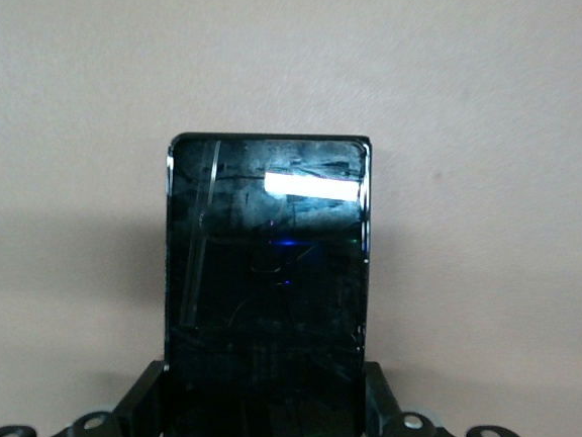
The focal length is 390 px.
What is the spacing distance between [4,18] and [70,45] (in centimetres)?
2.5

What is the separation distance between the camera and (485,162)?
0.149 meters

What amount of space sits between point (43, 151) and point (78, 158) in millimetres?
13

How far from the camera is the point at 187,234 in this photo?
131mm

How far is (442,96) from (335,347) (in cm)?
10.0

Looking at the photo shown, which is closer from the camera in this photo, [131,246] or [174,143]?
[174,143]

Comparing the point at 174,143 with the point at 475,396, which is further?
the point at 475,396

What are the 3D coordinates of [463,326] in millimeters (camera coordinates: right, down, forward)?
(68, 43, 154)

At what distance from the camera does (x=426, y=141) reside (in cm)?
14.8

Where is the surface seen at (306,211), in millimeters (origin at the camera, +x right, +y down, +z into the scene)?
(5, -2, 131)

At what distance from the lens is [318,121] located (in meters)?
0.148

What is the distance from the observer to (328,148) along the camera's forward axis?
0.428 ft

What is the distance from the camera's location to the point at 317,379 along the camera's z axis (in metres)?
0.132

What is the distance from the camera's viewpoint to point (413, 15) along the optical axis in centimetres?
14.5

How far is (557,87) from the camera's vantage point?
147mm

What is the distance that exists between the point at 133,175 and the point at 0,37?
69 mm

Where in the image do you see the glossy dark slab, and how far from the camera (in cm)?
(266, 306), 13.1 cm
